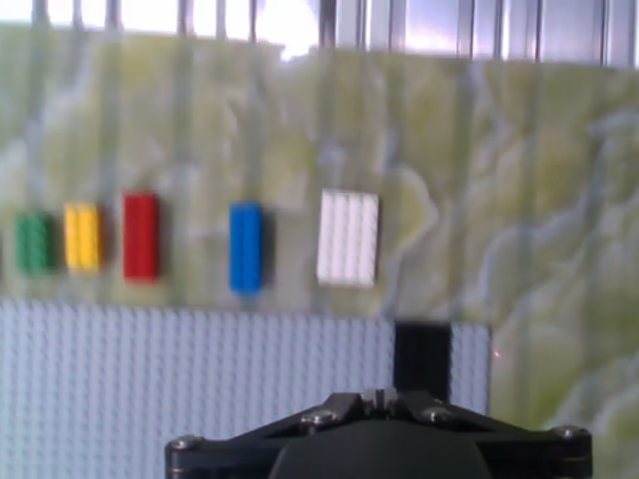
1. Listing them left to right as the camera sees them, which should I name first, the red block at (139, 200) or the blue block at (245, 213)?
the red block
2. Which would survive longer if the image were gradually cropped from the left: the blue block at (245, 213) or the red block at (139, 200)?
the blue block
